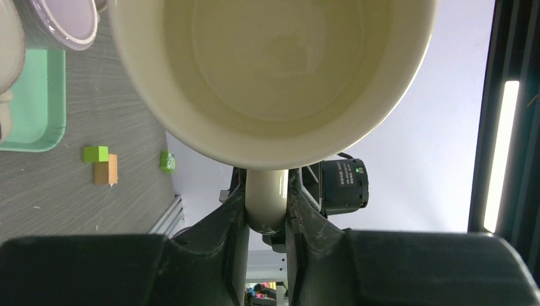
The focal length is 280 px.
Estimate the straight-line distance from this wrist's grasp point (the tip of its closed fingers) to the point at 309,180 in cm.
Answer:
6.0

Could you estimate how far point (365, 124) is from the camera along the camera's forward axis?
0.311 ft

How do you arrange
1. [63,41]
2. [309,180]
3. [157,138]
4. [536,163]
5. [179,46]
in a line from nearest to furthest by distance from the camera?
1. [179,46]
2. [309,180]
3. [63,41]
4. [157,138]
5. [536,163]

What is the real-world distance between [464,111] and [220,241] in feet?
3.085

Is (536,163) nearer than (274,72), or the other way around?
(274,72)

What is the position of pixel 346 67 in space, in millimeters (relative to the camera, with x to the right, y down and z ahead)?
(33, -38, 118)

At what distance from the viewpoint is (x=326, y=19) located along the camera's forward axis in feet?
0.388

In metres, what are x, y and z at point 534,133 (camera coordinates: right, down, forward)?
(1.740, -0.139, 1.791)

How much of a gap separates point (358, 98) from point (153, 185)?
0.657 m

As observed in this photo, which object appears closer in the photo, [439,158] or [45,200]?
[45,200]

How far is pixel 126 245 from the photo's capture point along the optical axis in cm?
3.3

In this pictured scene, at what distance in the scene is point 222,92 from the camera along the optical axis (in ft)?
0.400

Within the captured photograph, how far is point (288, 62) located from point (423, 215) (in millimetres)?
924

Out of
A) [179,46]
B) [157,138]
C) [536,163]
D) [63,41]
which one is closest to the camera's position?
[179,46]

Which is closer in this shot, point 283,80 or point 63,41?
point 283,80

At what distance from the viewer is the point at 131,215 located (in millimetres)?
565

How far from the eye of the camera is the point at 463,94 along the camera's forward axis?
78.3 centimetres

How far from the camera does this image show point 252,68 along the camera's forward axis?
0.403 ft

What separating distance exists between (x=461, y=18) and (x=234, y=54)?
0.875 m

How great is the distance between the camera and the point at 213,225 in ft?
0.280

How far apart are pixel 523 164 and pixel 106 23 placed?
7.946 feet

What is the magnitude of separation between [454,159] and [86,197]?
942mm

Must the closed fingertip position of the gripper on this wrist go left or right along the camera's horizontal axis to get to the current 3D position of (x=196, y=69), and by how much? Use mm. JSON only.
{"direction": "left", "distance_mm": 29}

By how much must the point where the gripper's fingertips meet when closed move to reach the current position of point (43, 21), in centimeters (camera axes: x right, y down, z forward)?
(-21.1, -14.3, 10.8)

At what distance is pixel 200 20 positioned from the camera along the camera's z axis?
11.8cm

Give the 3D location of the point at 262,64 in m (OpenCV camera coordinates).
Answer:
(-0.003, -0.041, 0.123)

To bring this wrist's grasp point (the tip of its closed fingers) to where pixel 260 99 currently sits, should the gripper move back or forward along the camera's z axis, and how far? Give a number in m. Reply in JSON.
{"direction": "back", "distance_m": 0.027}
